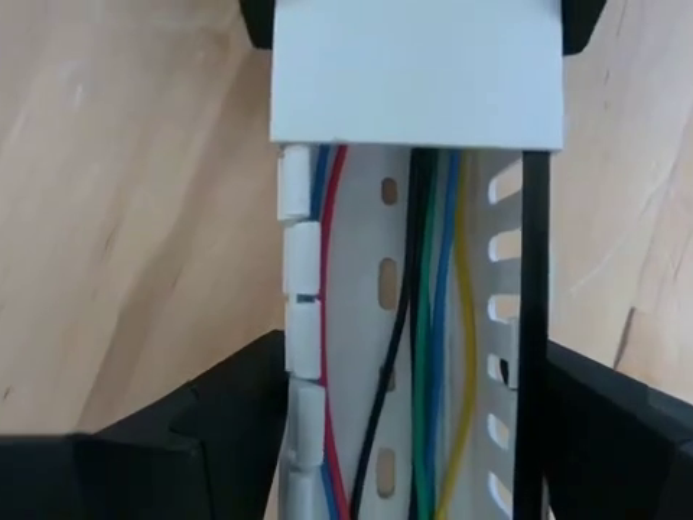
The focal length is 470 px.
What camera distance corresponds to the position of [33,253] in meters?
0.12

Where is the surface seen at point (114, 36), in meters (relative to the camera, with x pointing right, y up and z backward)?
(-0.063, 0.060, -0.125)

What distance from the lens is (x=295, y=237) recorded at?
80 mm

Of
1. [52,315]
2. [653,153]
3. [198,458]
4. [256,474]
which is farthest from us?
[653,153]

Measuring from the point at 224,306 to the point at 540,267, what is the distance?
3.09 inches

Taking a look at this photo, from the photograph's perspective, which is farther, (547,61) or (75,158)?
(75,158)

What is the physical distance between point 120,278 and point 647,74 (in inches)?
6.75

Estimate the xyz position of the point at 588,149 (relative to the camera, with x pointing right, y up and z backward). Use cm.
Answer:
(7.5, 3.4, -14.5)

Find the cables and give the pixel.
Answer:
(430, 332)

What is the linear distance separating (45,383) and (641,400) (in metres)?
0.13

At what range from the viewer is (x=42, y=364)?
117 mm

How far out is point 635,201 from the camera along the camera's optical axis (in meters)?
0.15

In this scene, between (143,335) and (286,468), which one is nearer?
(286,468)

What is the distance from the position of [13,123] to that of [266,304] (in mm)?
81

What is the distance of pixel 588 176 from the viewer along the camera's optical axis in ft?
0.47

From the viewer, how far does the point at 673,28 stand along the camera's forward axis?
154mm

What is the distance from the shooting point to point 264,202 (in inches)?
5.00

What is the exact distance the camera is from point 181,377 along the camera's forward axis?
121 millimetres
